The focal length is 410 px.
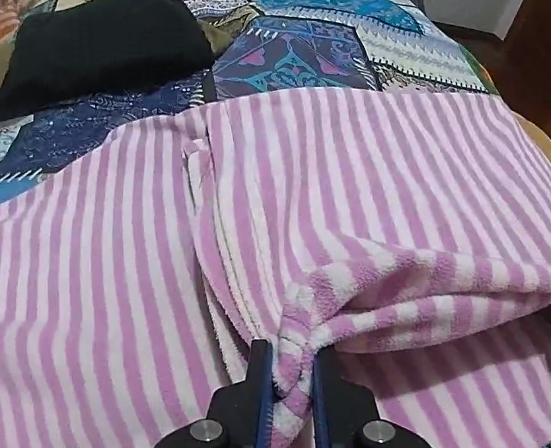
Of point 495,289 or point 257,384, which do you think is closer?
point 257,384

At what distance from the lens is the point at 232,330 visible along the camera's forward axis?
0.18 m

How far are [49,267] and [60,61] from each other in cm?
27.1

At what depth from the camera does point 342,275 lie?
0.13 meters

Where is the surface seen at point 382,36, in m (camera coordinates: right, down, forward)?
(0.149, -0.270, 0.524)

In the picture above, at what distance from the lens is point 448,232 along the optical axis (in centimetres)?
20.6

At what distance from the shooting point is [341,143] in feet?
0.82

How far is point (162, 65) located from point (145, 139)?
160 mm

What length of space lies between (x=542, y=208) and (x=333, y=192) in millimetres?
138

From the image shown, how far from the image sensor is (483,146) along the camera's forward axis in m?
0.26

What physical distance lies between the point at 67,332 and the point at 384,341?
14.6 centimetres

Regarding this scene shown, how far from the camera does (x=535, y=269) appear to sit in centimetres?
13.8

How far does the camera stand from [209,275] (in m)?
0.19

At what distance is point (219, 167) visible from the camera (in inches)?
9.53

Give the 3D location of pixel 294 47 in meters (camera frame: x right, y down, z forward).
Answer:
(0.020, -0.204, 0.441)

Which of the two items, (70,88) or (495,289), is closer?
(495,289)

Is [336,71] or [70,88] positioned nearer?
[70,88]
